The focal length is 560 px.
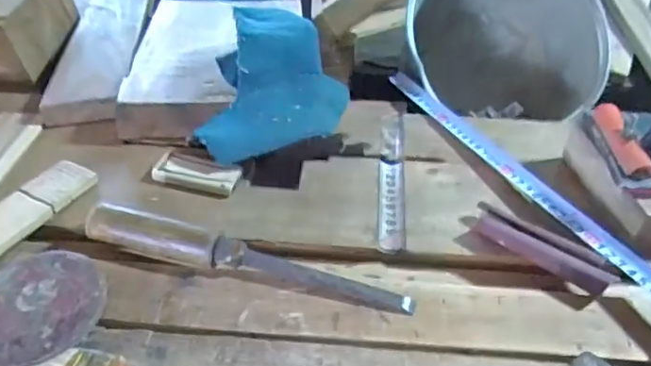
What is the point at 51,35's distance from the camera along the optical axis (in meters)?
0.669

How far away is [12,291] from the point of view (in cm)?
39.3

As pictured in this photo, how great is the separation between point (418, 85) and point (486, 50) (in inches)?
8.43

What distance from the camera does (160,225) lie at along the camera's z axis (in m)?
0.430

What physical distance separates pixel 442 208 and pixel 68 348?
301mm

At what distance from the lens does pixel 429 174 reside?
20.31 inches

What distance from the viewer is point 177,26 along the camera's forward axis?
2.202ft

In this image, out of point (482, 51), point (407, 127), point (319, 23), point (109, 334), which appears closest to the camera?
point (109, 334)

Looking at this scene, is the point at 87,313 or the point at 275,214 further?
the point at 275,214

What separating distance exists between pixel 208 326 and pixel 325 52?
42.0cm

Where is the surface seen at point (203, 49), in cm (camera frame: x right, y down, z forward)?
(-13.6, -14.9, 62.5)

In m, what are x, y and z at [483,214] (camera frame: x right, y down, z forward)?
(0.129, 0.026, 0.457)

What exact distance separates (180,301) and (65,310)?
0.077 metres

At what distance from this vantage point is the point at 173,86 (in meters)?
0.555

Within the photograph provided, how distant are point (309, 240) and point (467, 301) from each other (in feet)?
0.425

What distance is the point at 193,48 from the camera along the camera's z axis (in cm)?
62.4

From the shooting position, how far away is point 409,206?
0.480 meters

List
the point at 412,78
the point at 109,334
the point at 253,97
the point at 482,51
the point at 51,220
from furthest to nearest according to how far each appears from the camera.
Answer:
the point at 482,51
the point at 412,78
the point at 253,97
the point at 51,220
the point at 109,334

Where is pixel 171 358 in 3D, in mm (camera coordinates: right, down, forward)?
(-102, 117, 372)

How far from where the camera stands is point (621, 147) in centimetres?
44.7

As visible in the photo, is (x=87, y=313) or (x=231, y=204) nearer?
(x=87, y=313)

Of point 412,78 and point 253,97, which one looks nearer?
point 253,97

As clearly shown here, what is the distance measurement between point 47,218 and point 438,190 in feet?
1.085
